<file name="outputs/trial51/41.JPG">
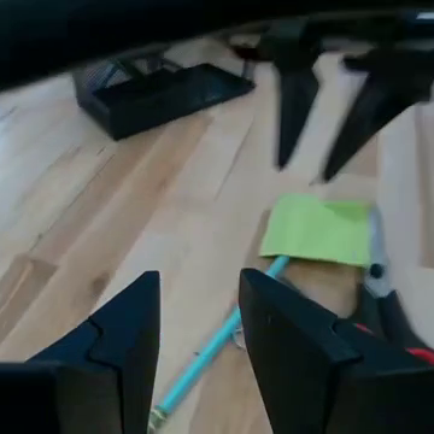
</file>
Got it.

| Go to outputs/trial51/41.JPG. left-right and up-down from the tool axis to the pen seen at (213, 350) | 18 mm to the right / 101 mm down. |
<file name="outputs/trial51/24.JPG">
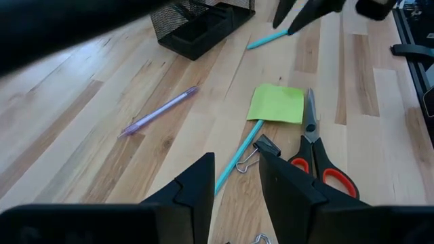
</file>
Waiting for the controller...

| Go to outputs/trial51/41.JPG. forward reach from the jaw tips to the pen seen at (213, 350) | 101 mm. |
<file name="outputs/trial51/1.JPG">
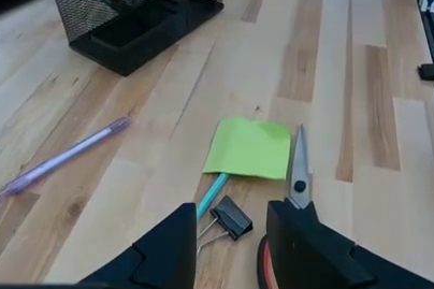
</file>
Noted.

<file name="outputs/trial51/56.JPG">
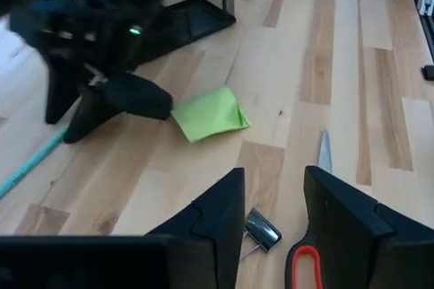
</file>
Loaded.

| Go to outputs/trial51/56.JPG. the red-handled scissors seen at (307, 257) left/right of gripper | Right. |
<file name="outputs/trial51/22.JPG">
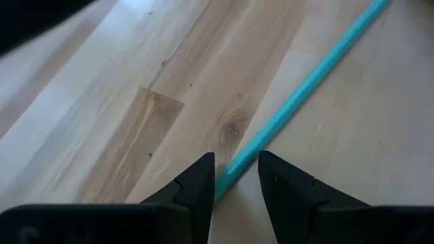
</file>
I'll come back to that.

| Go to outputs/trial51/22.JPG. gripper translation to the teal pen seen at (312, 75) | 41 mm to the right / 40 mm up / 25 mm forward. |
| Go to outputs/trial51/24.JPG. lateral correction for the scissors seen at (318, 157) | 111 mm to the right. |
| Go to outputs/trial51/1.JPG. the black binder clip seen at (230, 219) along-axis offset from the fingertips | 153 mm. |
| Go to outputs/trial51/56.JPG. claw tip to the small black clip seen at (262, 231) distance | 149 mm. |
